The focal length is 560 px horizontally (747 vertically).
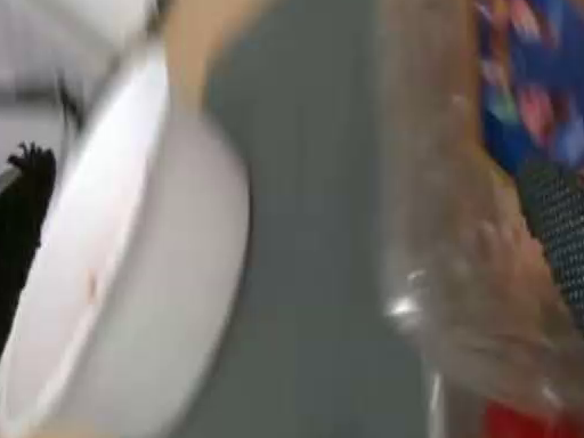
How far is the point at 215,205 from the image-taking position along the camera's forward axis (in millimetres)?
394

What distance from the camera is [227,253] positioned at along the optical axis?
396 mm

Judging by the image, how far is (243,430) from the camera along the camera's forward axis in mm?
344

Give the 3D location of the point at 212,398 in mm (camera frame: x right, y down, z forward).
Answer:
(-55, 91, 381)

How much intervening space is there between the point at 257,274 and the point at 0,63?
0.759 metres

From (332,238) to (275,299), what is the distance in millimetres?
52

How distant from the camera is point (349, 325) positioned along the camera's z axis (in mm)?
307

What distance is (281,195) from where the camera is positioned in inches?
16.20

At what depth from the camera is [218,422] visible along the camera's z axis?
365 millimetres

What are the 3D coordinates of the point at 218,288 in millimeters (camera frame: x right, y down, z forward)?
(-52, 35, 387)

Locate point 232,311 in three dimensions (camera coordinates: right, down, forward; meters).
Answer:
(-0.044, 0.049, 0.400)

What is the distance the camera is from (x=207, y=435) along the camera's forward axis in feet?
1.216

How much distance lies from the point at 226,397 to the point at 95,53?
0.682 m

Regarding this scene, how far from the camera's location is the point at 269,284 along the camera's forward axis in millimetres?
380

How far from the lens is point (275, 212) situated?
408mm

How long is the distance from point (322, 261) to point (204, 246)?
0.084 metres
